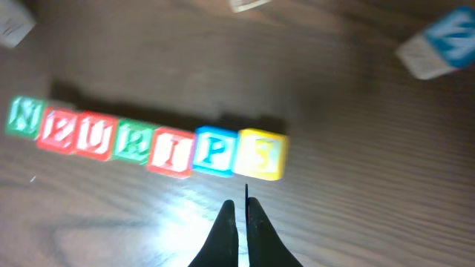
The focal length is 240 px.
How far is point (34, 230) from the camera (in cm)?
21.2
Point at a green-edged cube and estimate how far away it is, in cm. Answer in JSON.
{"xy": [27, 107], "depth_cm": 18.1}
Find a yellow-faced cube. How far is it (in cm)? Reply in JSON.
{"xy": [260, 162], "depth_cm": 16.0}
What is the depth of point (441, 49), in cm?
14.7
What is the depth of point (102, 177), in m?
0.205
